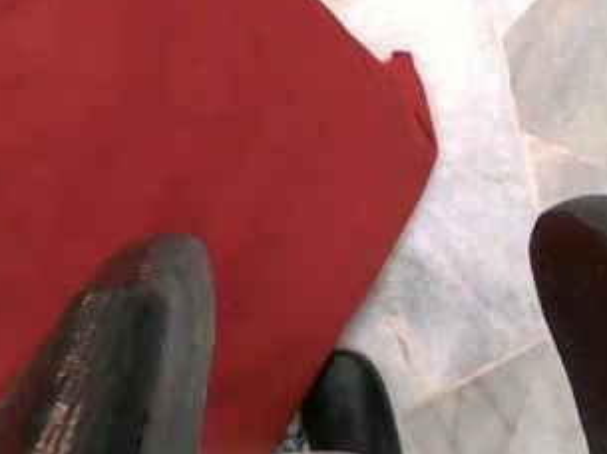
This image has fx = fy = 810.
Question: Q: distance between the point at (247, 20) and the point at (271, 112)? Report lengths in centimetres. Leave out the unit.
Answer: 5.7

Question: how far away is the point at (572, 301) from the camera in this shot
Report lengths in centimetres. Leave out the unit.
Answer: 9.3

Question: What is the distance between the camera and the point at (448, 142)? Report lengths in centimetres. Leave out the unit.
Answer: 67.8

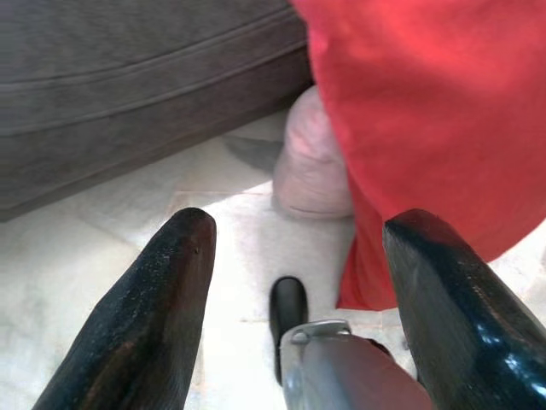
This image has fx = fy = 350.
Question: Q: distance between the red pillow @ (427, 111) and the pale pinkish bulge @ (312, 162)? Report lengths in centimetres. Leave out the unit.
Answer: 14.9

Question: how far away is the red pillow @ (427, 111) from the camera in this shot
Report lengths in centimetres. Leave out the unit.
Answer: 25.8

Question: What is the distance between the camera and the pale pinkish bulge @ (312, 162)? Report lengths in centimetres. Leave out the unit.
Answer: 38.5

